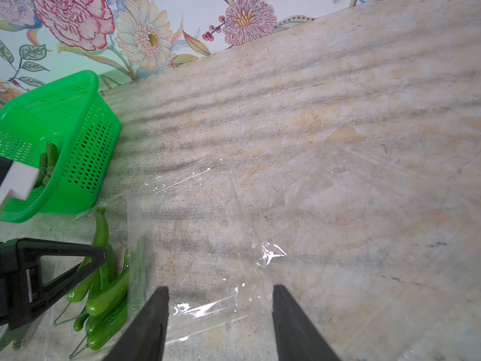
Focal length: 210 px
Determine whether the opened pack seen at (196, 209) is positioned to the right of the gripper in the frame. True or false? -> false
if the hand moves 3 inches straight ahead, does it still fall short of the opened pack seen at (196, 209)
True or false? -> true
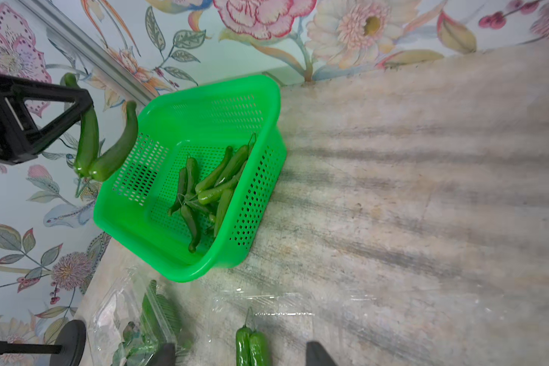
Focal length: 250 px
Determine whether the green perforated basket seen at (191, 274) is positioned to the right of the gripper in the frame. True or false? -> false
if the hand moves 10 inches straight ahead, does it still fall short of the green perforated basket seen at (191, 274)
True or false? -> false
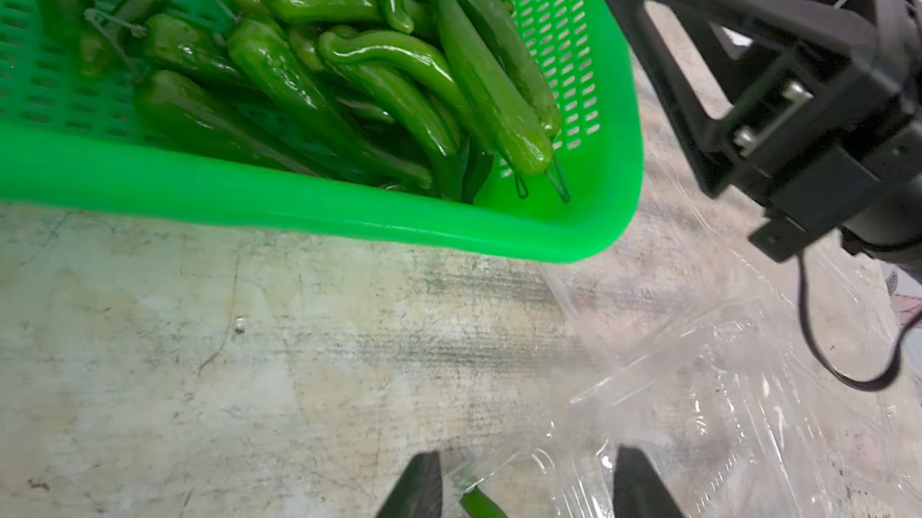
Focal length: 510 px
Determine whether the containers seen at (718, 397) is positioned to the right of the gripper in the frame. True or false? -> true
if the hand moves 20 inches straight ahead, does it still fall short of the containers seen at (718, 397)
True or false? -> false
